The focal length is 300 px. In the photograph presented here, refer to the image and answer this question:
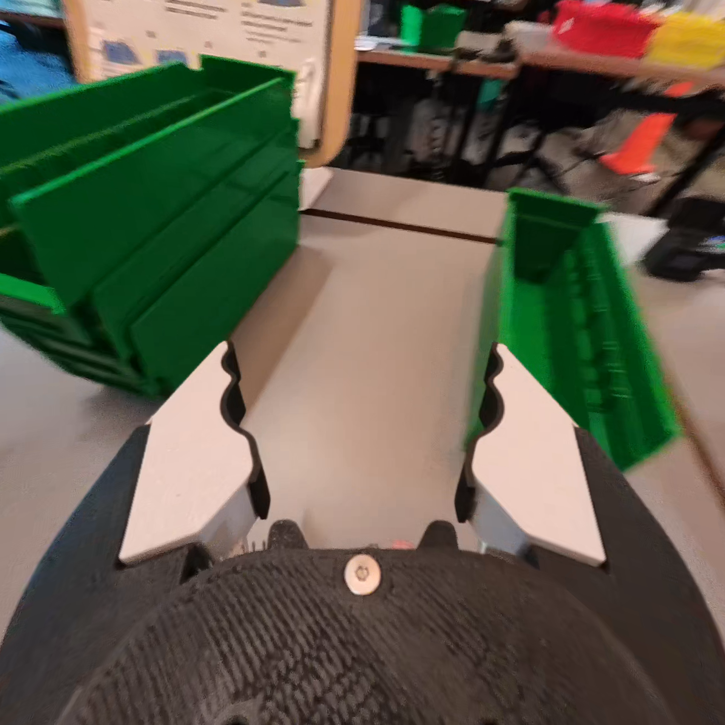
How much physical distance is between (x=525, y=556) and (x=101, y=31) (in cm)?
61.6

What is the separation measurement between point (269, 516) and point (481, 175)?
6.891ft

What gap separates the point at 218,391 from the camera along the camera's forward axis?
94 millimetres

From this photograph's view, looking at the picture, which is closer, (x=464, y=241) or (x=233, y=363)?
(x=233, y=363)

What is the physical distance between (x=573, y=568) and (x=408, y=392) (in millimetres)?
244

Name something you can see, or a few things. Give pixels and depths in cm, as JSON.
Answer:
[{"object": "single green bin", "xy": [569, 321], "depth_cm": 31.5}]

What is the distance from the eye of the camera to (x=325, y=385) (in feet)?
0.97

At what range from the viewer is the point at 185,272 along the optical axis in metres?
0.23

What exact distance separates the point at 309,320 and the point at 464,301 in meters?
0.19

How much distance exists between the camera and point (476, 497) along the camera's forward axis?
0.226ft

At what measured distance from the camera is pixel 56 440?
247 millimetres

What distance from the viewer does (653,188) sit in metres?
2.37

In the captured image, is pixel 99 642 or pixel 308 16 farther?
pixel 308 16

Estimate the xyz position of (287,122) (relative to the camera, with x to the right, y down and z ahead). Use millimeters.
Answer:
(-74, -235, 298)

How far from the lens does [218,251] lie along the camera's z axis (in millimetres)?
255

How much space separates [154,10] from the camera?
0.34m

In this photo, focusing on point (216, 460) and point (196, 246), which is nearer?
point (216, 460)

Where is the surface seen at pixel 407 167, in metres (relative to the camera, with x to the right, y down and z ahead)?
(0.321, -1.387, 2.167)
